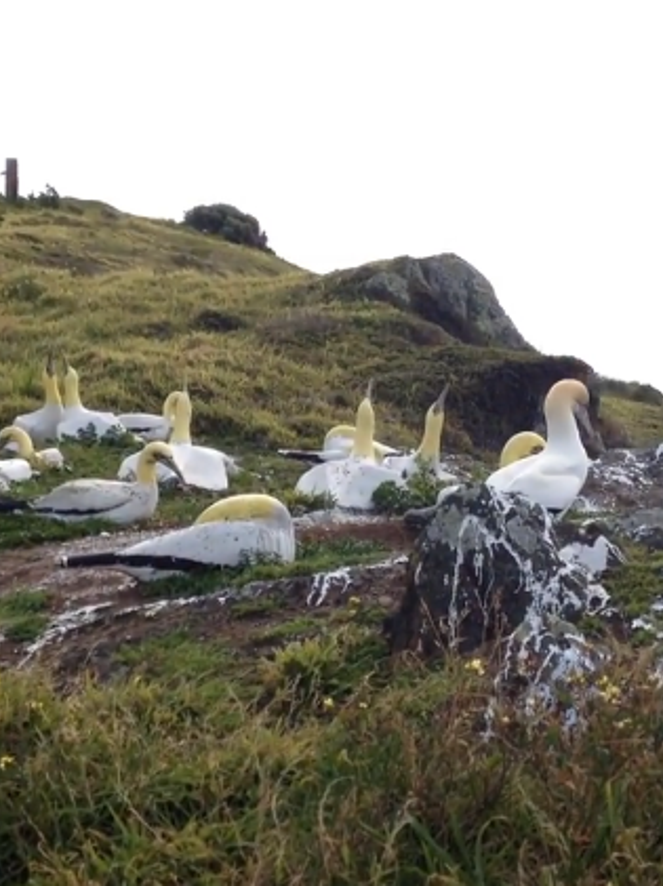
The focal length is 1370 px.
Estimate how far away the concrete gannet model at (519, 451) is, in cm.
1118.0
